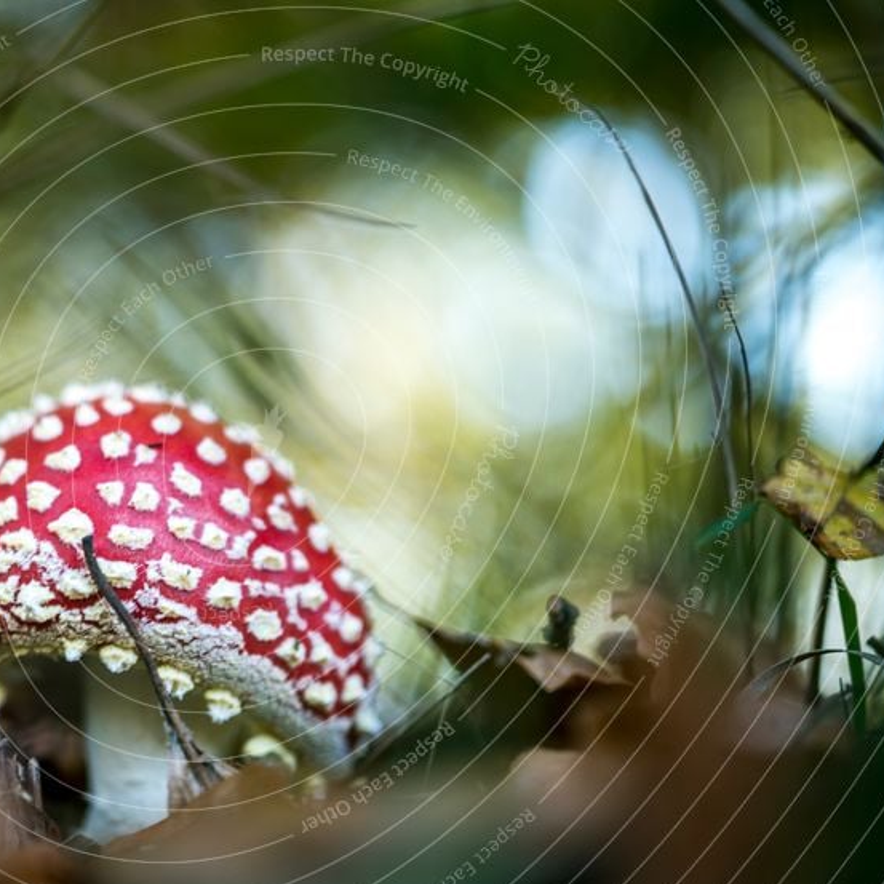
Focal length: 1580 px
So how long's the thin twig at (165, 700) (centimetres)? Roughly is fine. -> 4 cm.
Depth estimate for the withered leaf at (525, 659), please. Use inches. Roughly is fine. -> 10 in.
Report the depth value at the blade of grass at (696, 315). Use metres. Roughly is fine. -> 0.26 m.
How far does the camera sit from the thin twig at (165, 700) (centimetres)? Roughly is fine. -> 24 cm.
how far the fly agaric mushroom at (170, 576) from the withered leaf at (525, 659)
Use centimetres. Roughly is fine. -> 6 cm.
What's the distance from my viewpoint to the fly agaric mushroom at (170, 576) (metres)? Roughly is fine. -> 0.24 m.
